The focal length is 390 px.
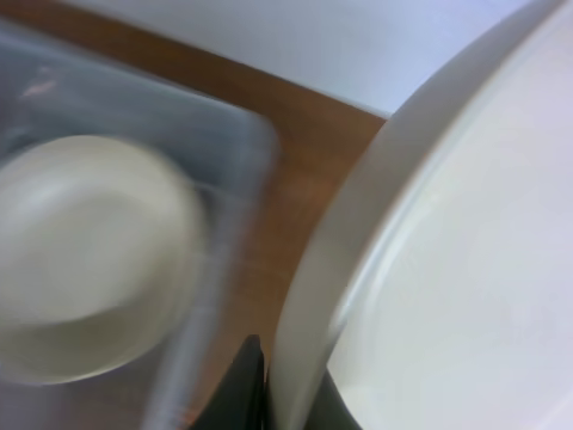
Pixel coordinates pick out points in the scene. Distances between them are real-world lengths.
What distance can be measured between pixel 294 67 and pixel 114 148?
9.68 inches

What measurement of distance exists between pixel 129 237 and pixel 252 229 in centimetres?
12.6

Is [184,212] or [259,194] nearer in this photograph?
[184,212]

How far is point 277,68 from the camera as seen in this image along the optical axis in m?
0.483

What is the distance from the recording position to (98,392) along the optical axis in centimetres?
33.0

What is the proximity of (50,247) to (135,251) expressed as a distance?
75mm

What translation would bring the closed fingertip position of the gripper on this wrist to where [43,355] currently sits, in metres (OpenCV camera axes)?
(-0.187, 0.076, 0.200)

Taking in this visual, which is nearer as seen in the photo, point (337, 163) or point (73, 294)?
point (73, 294)

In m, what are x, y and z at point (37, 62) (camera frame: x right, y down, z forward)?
(-0.284, -0.174, 0.424)

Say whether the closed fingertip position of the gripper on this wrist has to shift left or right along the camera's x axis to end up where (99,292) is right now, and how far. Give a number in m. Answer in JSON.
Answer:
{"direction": "left", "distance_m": 0.160}

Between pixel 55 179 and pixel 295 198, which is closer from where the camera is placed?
pixel 55 179

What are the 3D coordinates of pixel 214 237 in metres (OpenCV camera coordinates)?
(-0.075, 0.023, 0.400)

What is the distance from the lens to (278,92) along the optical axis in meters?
0.485

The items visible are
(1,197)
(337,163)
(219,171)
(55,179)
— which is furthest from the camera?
(337,163)

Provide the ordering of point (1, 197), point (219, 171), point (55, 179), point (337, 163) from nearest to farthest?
point (1, 197) → point (55, 179) → point (219, 171) → point (337, 163)

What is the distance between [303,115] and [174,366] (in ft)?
1.044

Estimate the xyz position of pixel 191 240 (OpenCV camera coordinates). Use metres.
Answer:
(-0.088, 0.024, 0.353)

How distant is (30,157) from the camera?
0.316 meters

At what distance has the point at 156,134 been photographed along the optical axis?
0.427 m

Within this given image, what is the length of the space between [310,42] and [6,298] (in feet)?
1.274

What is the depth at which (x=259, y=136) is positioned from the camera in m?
0.456

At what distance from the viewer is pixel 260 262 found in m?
0.404

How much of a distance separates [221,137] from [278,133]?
6.9cm

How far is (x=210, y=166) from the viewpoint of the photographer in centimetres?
42.8

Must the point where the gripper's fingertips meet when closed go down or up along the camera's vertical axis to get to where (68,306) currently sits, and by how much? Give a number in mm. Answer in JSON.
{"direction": "down", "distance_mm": 45}

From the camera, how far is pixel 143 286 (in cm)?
33.9

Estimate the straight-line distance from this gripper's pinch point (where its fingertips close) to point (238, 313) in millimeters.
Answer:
296
